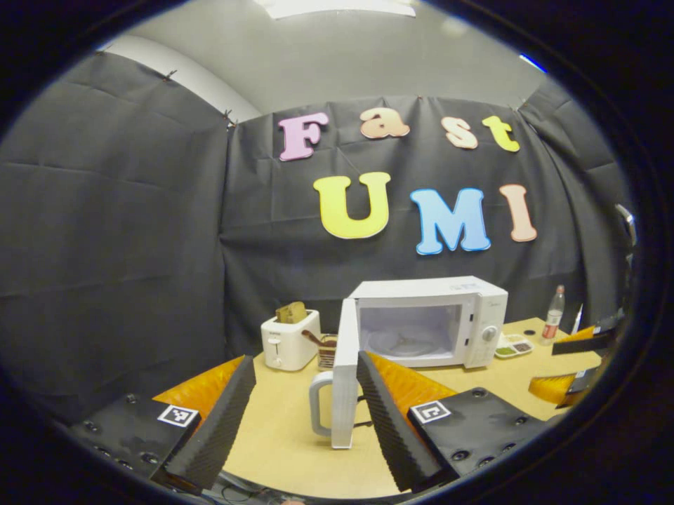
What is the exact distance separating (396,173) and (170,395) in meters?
1.11

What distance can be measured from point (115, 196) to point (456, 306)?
1176 mm

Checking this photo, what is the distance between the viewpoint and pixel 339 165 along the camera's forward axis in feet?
3.38

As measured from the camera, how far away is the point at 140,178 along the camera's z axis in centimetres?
55.8

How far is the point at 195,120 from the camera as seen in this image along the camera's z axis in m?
0.82

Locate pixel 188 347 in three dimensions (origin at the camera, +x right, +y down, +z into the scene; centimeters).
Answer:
(-59.1, 44.8, 69.0)

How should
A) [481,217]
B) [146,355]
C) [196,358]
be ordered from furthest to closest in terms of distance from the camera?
[481,217]
[196,358]
[146,355]

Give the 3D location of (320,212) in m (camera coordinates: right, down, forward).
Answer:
(-0.071, -0.207, 0.995)

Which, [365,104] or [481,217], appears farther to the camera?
[365,104]

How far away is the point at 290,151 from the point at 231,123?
0.59m

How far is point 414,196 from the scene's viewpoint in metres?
0.95

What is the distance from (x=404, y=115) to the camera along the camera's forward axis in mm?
1028

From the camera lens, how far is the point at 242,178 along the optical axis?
104.1cm

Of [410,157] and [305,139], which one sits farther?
[305,139]

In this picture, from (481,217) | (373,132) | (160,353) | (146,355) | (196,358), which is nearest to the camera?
(146,355)

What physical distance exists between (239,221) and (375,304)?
2.610ft

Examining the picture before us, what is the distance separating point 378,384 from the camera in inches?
3.85

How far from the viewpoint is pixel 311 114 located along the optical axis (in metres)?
1.11

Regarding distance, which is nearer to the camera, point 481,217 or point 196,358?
point 196,358

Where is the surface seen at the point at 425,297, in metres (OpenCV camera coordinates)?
(0.229, 0.128, 0.533)

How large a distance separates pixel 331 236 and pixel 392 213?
0.29 meters

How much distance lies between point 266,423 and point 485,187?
1.32 meters

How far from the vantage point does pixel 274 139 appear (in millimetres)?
1107
